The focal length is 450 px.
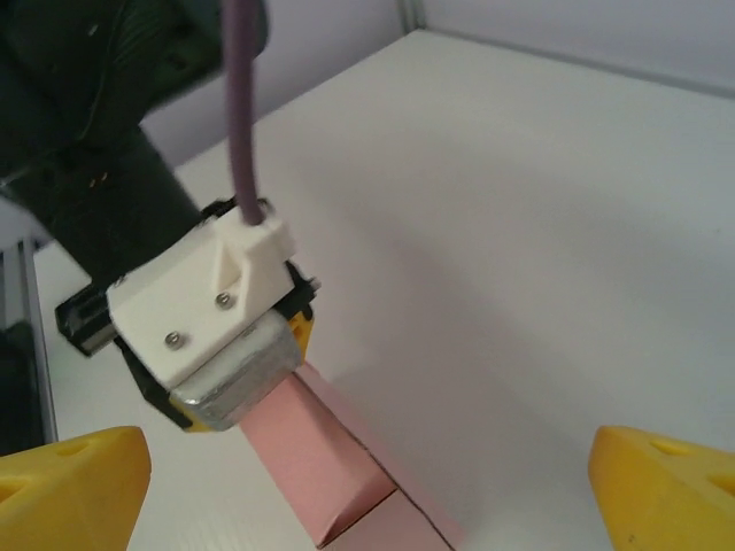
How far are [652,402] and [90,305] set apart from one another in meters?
0.32

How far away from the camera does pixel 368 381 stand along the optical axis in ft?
1.14

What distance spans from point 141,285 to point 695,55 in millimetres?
592

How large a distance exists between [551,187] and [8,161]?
0.41 m

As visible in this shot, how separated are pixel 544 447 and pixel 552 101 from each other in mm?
406

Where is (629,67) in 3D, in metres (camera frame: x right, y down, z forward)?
(0.309, -0.247, 0.528)

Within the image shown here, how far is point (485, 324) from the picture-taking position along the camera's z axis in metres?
0.35

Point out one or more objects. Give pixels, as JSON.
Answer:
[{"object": "paper box", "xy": [333, 459]}]

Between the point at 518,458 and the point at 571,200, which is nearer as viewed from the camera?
the point at 518,458

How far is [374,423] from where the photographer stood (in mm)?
322

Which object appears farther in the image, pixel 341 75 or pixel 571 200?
pixel 341 75

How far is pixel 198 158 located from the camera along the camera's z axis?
69.0cm

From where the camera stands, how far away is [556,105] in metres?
0.52

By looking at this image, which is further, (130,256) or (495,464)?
(495,464)

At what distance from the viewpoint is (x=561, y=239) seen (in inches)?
15.13

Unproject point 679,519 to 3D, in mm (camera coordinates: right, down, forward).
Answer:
(48, 38, 69)

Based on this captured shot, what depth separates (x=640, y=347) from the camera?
30.3 cm

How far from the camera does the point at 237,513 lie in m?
0.29
